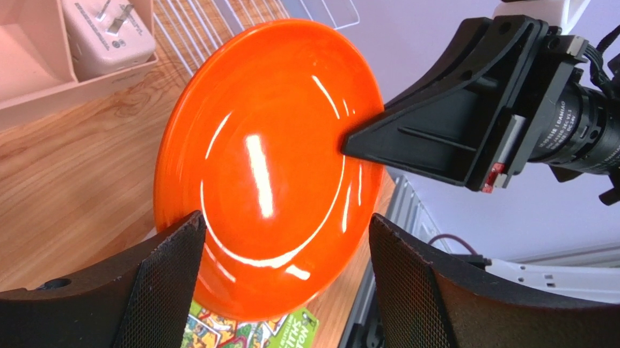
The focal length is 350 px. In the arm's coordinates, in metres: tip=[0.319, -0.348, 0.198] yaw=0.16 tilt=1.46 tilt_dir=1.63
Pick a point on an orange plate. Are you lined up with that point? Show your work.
Orange plate: at (254, 168)
Where the gripper would land, going straight down: (234, 244)
Offset right in the image ≈ -0.006 m (measured parallel to the ground, though from here the point appears right of the landing spot)
Offset up in the image ≈ 0.034 m
Image right, in the arm's axes = (cos(yaw), sin(yaw)) = (cos(0.16), sin(0.16)) = (0.987, 0.159)
Image up, in the arm's axes = (-sin(yaw), cos(yaw)) = (-0.159, 0.987)
Move = offset right × image right + offset up × image up = -0.006 × (0.987, 0.159) + 0.034 × (-0.159, 0.987) = (-0.011, 0.033) m
Goal = tip + move = (0.319, -0.348) + (-0.011, 0.033) = (0.308, -0.315) m
Length of the move = √((-0.011)² + 0.033²) = 0.035 m
Lined up (within 0.02 m)? 0.035 ≥ 0.02, so no
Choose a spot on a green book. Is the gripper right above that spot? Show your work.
Green book: at (225, 343)
Where the gripper would land, going straight down: (234, 244)
Offset right in the image ≈ 0.090 m (measured parallel to the ground, though from here the point appears left of the landing spot)
Offset up in the image ≈ -0.029 m
Image right, in the arm's axes = (cos(yaw), sin(yaw)) = (cos(0.16), sin(0.16)) = (0.987, 0.159)
Image up, in the arm's axes = (-sin(yaw), cos(yaw)) = (-0.159, 0.987)
Move = offset right × image right + offset up × image up = 0.090 × (0.987, 0.159) + (-0.029) × (-0.159, 0.987) = (0.093, -0.014) m
Goal = tip + move = (0.319, -0.348) + (0.093, -0.014) = (0.412, -0.362) m
Length of the move = √(0.093² + (-0.014)²) = 0.094 m
Lined up (within 0.02 m)? 0.094 ≥ 0.02, so no
